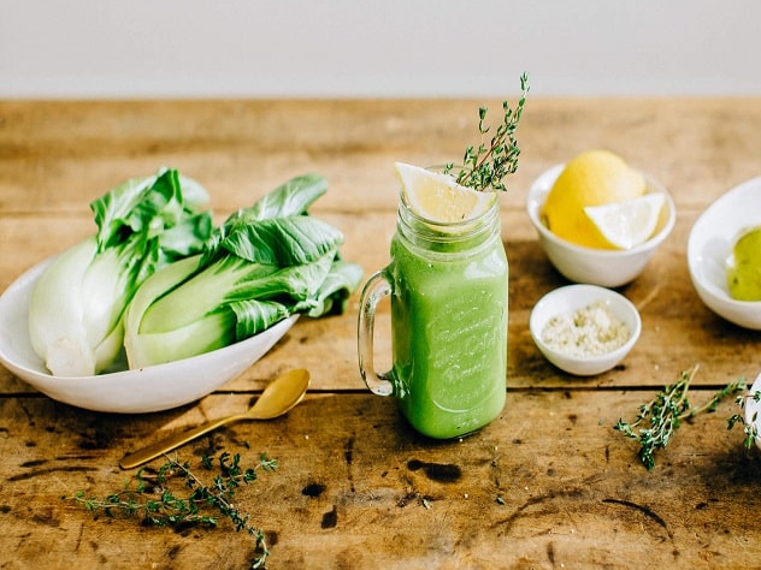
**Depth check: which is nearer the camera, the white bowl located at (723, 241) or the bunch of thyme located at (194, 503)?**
bunch of thyme

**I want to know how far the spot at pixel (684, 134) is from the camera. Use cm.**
106.6

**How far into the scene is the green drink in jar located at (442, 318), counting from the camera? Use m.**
0.759

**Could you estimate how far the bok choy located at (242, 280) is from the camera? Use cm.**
82.5

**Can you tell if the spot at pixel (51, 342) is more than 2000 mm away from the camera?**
No

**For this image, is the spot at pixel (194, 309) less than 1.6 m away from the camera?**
Yes

